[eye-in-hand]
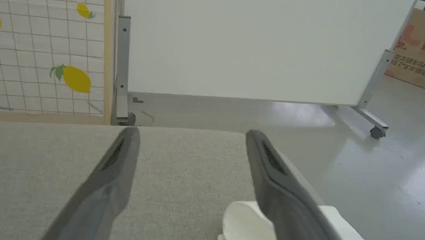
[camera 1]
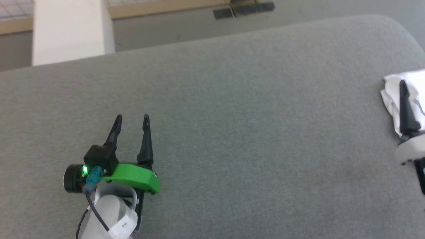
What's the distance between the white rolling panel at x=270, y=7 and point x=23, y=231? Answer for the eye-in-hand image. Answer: About 1.036 m
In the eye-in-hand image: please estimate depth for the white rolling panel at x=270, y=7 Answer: About 1.025 m
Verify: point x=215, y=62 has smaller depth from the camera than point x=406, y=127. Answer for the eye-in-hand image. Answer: Yes
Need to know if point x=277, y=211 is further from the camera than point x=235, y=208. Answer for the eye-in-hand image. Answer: No
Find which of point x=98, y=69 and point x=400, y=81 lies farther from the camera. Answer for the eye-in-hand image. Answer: Point x=400, y=81
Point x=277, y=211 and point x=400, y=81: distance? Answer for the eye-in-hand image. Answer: About 2.522 m
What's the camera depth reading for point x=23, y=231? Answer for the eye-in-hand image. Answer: About 0.215 m
